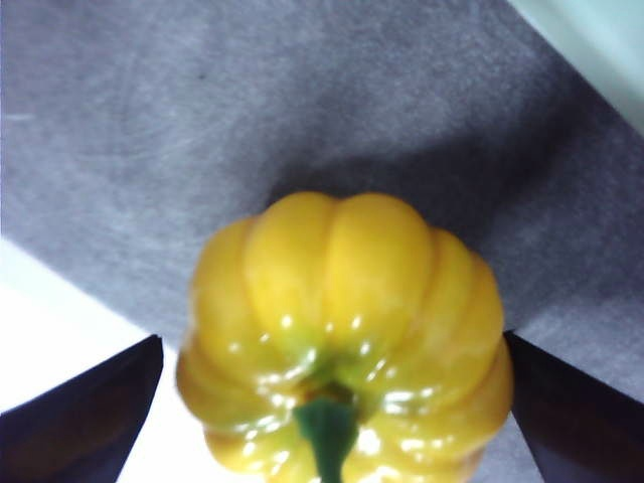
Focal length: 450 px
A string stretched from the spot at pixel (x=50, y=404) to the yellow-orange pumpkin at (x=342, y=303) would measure 2.3 inches.
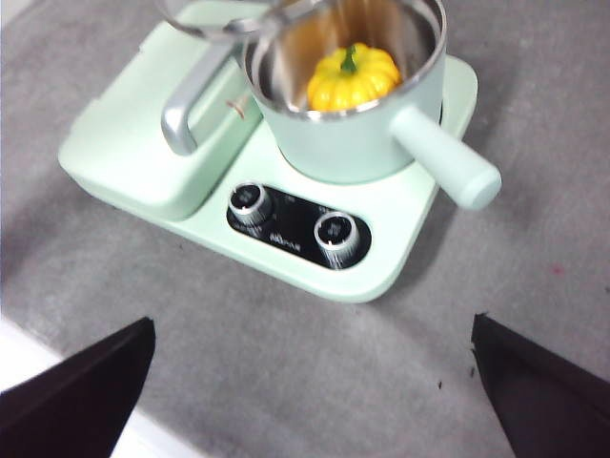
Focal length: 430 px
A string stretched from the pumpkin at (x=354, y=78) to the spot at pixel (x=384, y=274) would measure 6.3 inches.
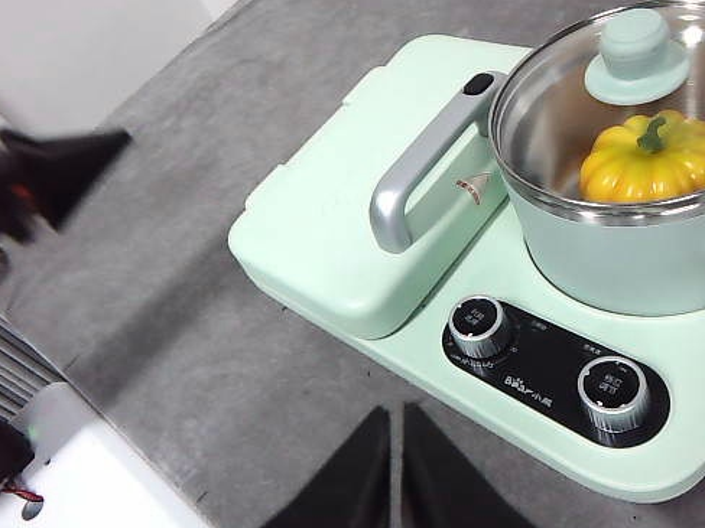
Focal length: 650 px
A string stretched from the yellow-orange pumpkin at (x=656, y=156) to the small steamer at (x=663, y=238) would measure 2.9 inches.
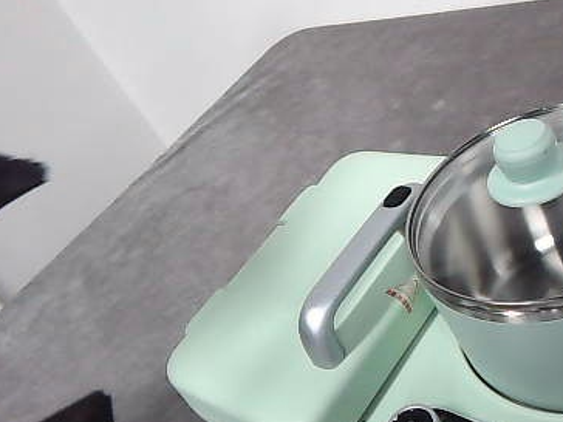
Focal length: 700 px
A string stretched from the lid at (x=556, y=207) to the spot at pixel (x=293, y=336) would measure 7.7 inches.
